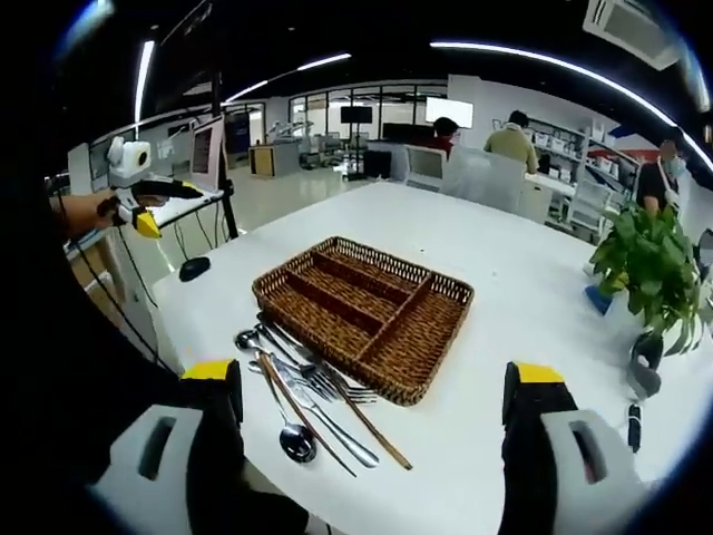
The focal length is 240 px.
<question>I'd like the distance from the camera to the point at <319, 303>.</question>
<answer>It's 43.0 cm away.</answer>
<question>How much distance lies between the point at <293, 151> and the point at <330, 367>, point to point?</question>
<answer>Roughly 556.9 cm in a straight line.</answer>
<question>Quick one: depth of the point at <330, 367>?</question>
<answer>32.4 cm from the camera.</answer>
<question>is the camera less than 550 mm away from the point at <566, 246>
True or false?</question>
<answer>False.</answer>
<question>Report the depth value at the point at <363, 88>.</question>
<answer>537.4 cm or so.</answer>
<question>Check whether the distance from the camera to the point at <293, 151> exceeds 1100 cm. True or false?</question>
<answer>False.</answer>
